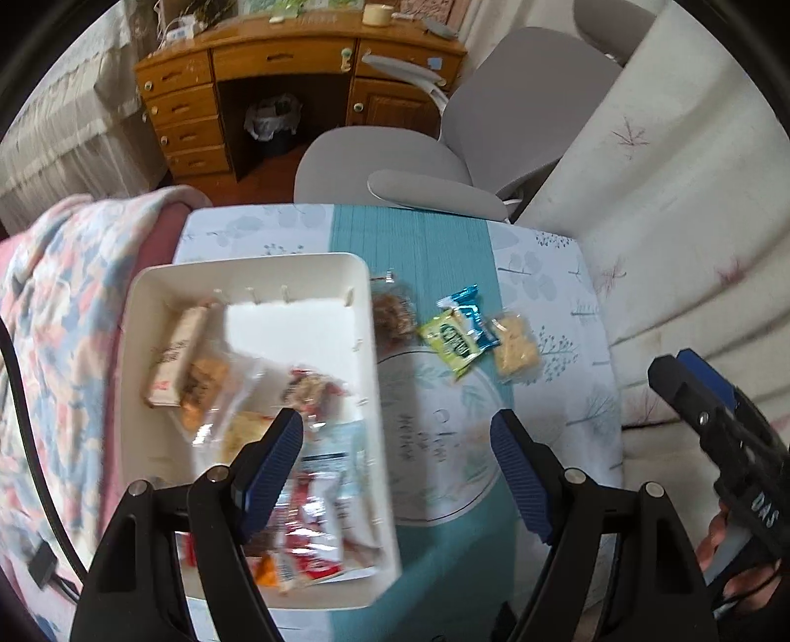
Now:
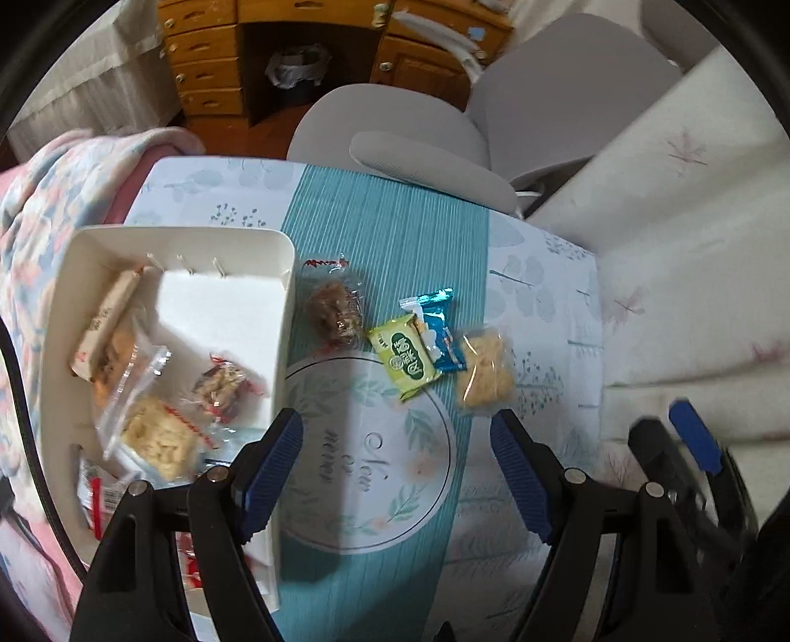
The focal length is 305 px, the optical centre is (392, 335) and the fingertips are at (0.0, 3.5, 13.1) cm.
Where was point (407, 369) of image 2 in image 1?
[456, 351]
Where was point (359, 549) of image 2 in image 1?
[445, 518]
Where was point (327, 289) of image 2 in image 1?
[383, 299]
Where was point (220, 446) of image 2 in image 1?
[320, 438]
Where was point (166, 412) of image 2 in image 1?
[261, 420]
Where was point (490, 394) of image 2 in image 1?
[523, 361]
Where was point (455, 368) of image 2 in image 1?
[492, 345]
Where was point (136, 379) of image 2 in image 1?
[232, 393]
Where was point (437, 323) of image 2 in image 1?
[471, 312]
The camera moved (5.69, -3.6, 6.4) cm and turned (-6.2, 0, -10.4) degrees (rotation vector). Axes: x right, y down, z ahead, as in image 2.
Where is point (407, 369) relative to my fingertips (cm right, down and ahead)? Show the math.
In image 1: (456, 351)
Lens distortion: small
Without the rotation = (456, 351) rotated by (6.2, 0, 10.4) degrees = (455, 329)
Disparity in x = 455 - 407 = 48 px
Pixels from centre = 455 - 392 = 63 px
Depth = (focal length * move right - pixels from centre * move ahead) / disparity = (305 * 5.69 - 63 * 6.4) / 48 = (1735.45 - 403.2) / 48 = 1332.25 / 48 = 27.8 cm
Right of the camera = (x - centre x) * depth / focal length = (407 - 392) * 27.8 / 305 = 1.4 cm
Down from the camera = (y - centre y) * depth / focal length = (369 - 335) * 27.8 / 305 = 3.1 cm
Offset = (right, down, depth) - fingertips = (1.4, 3.1, 27.8) - (0.0, 3.5, 13.1) = (1.4, -0.4, 14.7) cm
Between the fingers? no
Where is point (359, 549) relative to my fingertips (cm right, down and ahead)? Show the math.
In image 1: (445, 518)
Lens distortion: too large to triangulate
Depth ≈ 24.7 cm
Right of the camera ≈ -3.3 cm
Down from the camera ≈ 21.3 cm
Offset = (right, down, depth) - fingertips = (-3.3, 21.3, 24.7) - (0.0, 3.5, 13.1) = (-3.3, 17.8, 11.6) cm
Between the fingers? no
